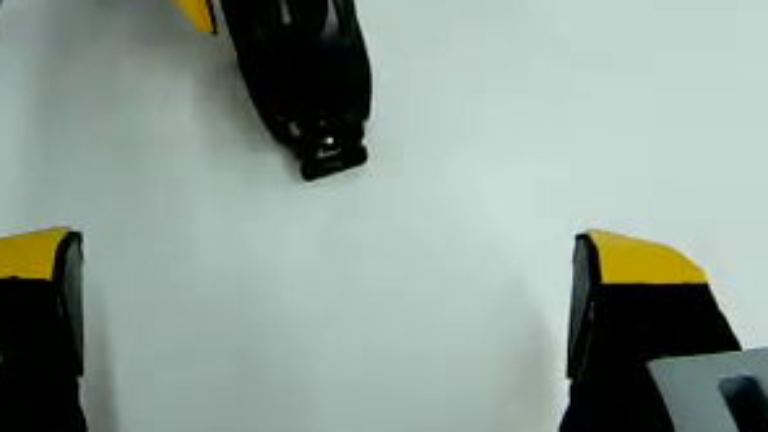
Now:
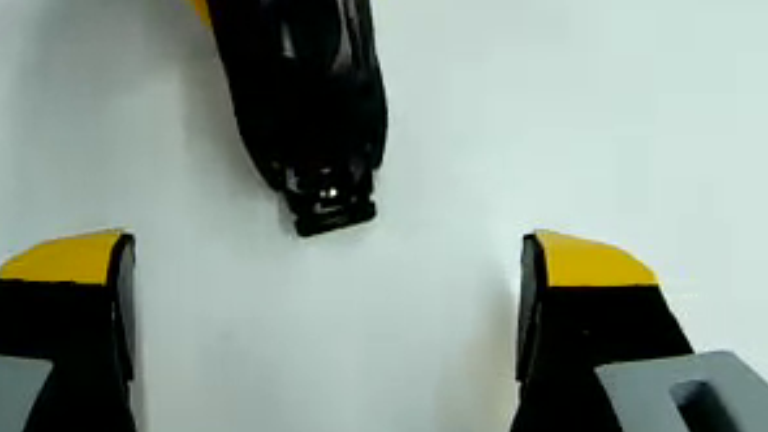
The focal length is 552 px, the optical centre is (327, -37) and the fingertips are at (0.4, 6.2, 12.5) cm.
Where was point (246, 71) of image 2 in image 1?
[249, 48]
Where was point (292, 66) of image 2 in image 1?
[288, 33]
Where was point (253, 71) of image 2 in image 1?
[255, 51]
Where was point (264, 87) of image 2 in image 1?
[265, 59]
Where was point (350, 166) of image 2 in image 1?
[344, 115]
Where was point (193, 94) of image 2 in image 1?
[203, 80]
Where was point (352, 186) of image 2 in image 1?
[347, 132]
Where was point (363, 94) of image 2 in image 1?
[349, 55]
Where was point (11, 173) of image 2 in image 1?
[40, 164]
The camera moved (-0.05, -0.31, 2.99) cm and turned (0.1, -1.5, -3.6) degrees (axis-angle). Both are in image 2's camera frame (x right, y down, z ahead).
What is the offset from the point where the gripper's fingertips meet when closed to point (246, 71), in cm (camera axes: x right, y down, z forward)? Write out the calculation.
Match in image 1: (249, 48)
Lens distortion: small
Without the rotation = (249, 48) rotated by (-0.1, 1.5, 3.6) degrees = (258, 44)
Shift in y = 44 - 71 = -27 px
Pixels from centre = 44 - (-37) = 81 px
Depth = (focal length * move down - pixels from centre * move ahead) / shift = (552 * (-0.31) - 81 * 2.99) / (-27) = (-171.12 - 242.19) / (-27) = -413.31 / (-27) = 15.3 cm
Right of the camera = (x - centre x) * depth / focal length = (246 - 327) * 15.3 / 552 = -2.2 cm
Down from the camera = (y - centre y) * depth / focal length = (71 - (-37)) * 15.3 / 552 = 3.0 cm
From the fingertips = (right, down, depth) - fingertips = (-2.2, 3.0, 15.3) - (0.4, 6.2, 12.5) = (-2.6, -3.2, 2.8) cm
Between the fingers? no
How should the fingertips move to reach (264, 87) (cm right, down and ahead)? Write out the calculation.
Match in image 1: (265, 59)
Lens distortion: small
Without the rotation = (265, 59) rotated by (-0.1, 1.5, 3.6) degrees = (274, 56)
Shift in y = 56 - 87 = -31 px
Pixels from centre = 56 - (-37) = 93 px
Depth = (focal length * move down - pixels from centre * move ahead) / shift = (552 * (-0.31) - 93 * 2.99) / (-31) = (-171.12 - 278.07) / (-31) = -449.19 / (-31) = 14.5 cm
Right of the camera = (x - centre x) * depth / focal length = (264 - 327) * 14.5 / 552 = -1.7 cm
Down from the camera = (y - centre y) * depth / focal length = (87 - (-37)) * 14.5 / 552 = 3.3 cm
From the fingertips = (right, down, depth) - fingertips = (-1.7, 3.3, 14.5) - (0.4, 6.2, 12.5) = (-2.1, -2.9, 2.0) cm
Between the fingers? no
